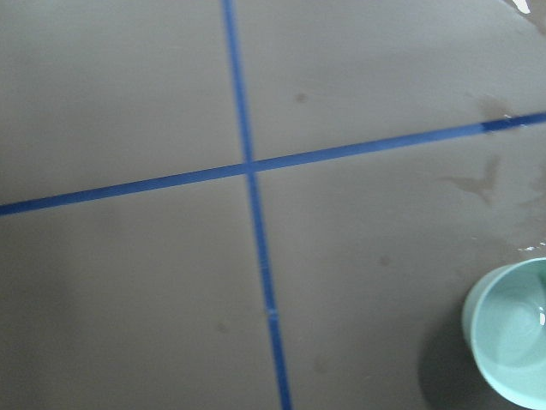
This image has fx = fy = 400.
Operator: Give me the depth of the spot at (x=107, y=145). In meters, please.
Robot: Somewhere near 0.331 m.
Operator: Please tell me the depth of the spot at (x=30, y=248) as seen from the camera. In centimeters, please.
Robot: About 33.1 cm from the camera.
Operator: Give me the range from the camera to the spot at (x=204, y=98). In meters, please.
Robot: Roughly 0.330 m from the viewpoint.
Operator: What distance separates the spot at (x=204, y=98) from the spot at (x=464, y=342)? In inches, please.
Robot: approx 11.6 in
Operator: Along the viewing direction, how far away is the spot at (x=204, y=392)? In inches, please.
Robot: Around 12.9 in.
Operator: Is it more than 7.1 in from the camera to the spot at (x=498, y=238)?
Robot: Yes.
